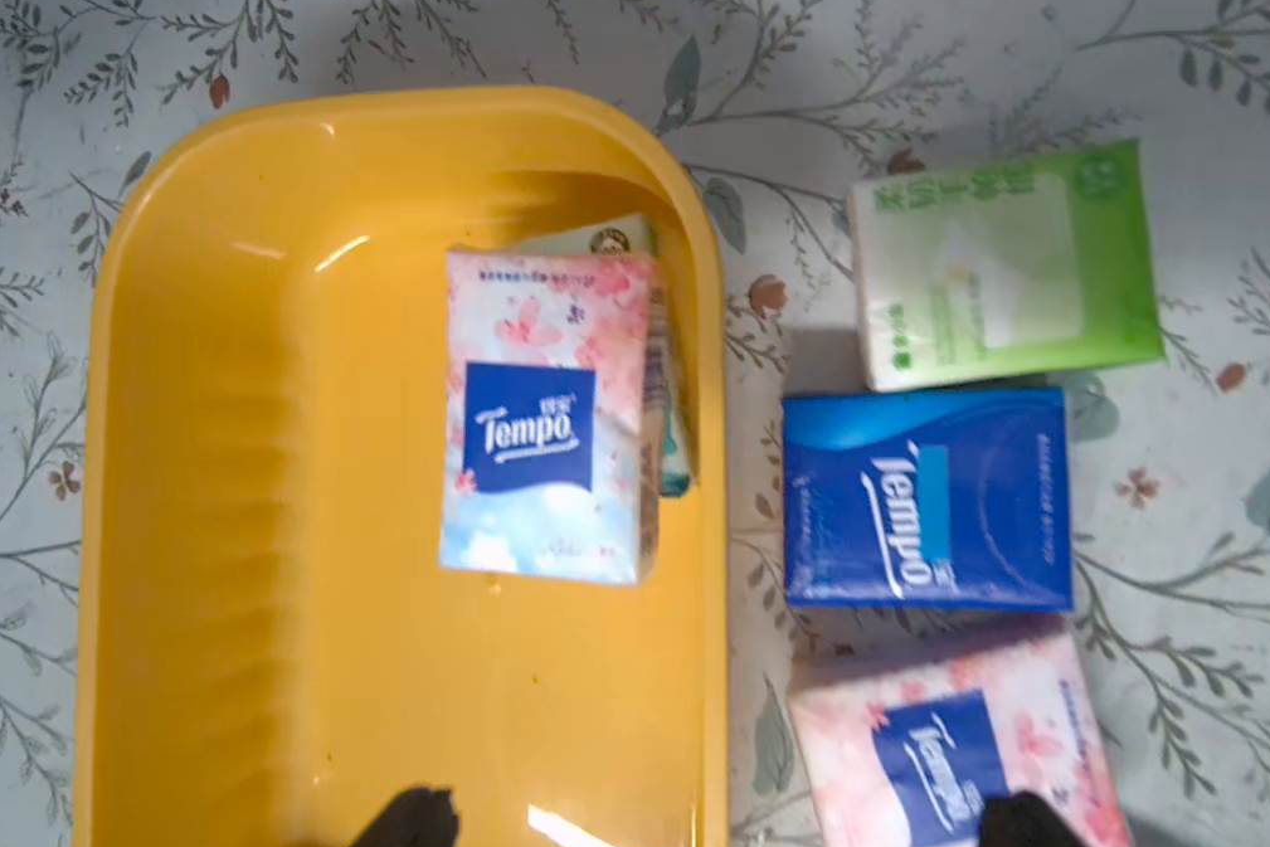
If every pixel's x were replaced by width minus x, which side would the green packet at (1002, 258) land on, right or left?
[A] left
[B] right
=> A
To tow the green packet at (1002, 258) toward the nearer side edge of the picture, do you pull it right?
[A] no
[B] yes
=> B
